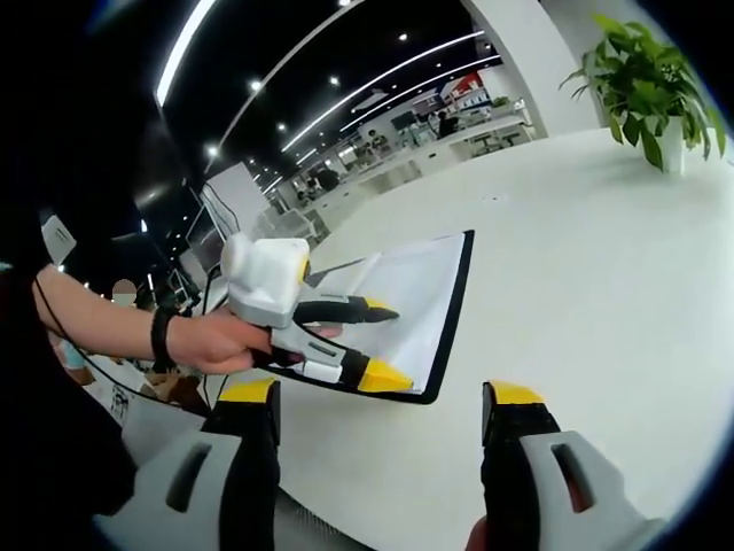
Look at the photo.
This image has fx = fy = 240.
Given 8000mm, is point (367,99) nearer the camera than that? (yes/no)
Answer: Yes
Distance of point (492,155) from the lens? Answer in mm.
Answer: I'd say 808mm.
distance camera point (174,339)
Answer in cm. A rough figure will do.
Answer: The camera is 17cm from point (174,339).
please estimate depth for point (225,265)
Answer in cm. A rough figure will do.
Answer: Estimated at 16cm.
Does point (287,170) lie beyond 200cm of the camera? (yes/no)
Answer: Yes
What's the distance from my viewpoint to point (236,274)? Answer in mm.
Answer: I'd estimate 163mm.
